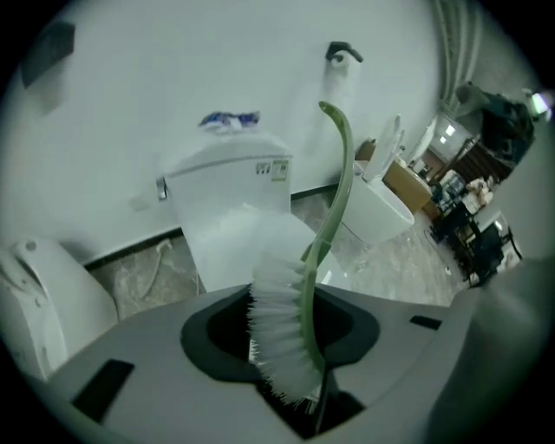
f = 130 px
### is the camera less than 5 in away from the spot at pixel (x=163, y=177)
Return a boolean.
false

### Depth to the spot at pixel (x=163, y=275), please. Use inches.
Approximately 23.3 in.

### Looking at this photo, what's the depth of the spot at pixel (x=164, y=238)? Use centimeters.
Looks like 67.5 cm.

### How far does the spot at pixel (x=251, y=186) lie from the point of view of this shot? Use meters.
Roughly 0.409 m.

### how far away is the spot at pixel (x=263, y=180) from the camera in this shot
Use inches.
About 16.3 in from the camera.

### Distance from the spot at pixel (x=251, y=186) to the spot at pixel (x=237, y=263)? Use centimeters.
23.9 cm

